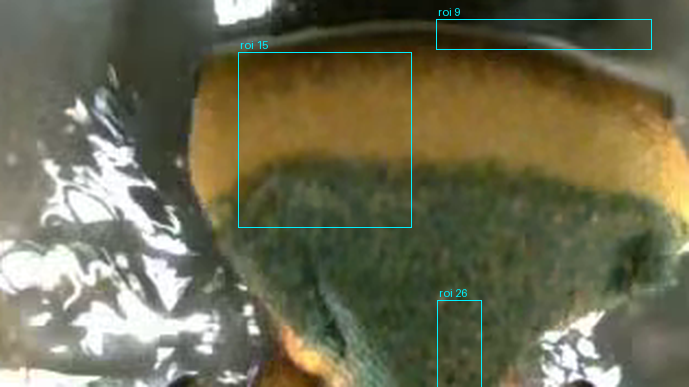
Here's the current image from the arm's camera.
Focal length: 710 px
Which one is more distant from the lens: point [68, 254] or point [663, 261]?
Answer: Comparing point [68, 254] with point [663, 261], the object at greater depth is point [68, 254].
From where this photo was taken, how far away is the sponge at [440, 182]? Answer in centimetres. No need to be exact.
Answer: The sponge at [440, 182] appears at a camera distance of 7 centimetres.
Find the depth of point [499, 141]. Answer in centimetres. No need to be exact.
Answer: In this image, the depth of point [499, 141] is roughly 7 centimetres.
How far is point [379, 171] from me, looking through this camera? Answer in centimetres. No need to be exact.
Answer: Point [379, 171] has a depth from the camera of 7 centimetres.
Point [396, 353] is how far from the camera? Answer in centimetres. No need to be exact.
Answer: Point [396, 353] is at a depth of 7 centimetres.
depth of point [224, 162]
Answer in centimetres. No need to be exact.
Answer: Looking through the camera, point [224, 162] is about 7 centimetres away.
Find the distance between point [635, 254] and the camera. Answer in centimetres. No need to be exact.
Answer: From the viewpoint of this photo, point [635, 254] is 7 centimetres away.
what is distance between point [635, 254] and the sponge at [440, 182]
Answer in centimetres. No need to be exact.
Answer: In the real scene, point [635, 254] and the sponge at [440, 182] are separated by 2 centimetres, point to point.
